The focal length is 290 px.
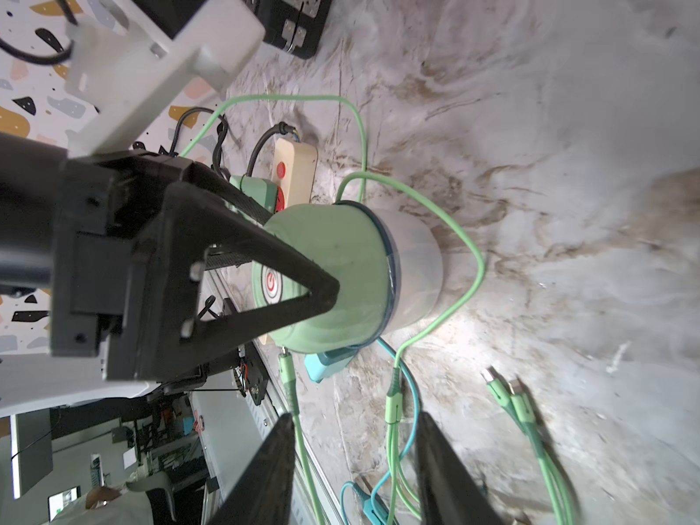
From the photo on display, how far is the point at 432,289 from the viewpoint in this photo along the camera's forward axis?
204 mm

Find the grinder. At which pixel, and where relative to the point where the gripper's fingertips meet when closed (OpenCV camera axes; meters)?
(349, 273), offset (-0.002, -0.045, 0.057)

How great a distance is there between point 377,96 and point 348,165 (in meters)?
0.061

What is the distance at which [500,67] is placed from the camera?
171 millimetres

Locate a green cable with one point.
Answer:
(464,236)

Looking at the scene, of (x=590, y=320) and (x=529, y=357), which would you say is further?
(x=529, y=357)

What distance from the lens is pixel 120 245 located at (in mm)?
97

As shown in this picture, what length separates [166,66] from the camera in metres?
0.108

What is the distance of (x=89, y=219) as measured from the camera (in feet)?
0.303

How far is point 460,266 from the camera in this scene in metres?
0.201

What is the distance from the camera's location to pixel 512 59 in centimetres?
16.5

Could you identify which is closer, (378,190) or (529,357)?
(529,357)

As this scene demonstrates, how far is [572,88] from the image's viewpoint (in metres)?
0.145

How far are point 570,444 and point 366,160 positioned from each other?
231 mm

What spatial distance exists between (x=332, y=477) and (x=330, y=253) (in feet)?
1.005

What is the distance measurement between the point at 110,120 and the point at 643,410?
0.250m

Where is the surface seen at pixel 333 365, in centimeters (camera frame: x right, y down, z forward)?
(-1.6, 9.1, 27.8)

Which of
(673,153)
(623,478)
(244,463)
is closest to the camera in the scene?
(673,153)

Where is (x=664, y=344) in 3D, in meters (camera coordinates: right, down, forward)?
(0.139, 0.034, 0.127)
